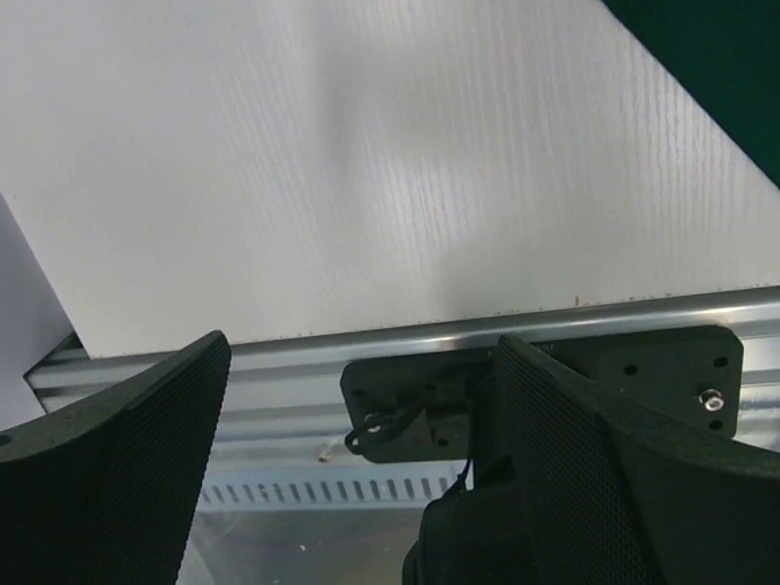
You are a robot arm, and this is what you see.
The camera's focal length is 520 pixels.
What is the forward (approach-axis) distance from the jaw tips to the green cloth at <701, 3>?
=> about 11.8 cm
What side-to-side motion aligns the claw with the green cloth at <701, 3>?
=> right: 12.5 cm
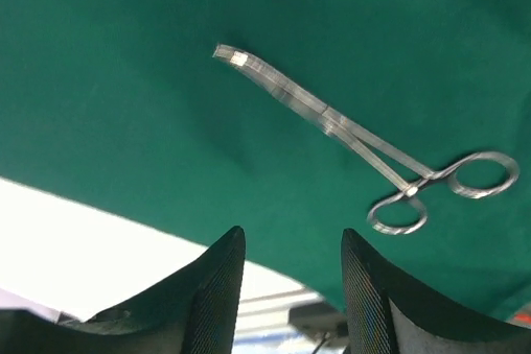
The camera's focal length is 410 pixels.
What is the forward (approach-axis) distance from the jaw tips to the metal instrument at <263, 74>?
=> about 2.6 cm
What side-to-side motion aligns the claw with the green cloth at <461, 39>?
=> right: 4.8 cm
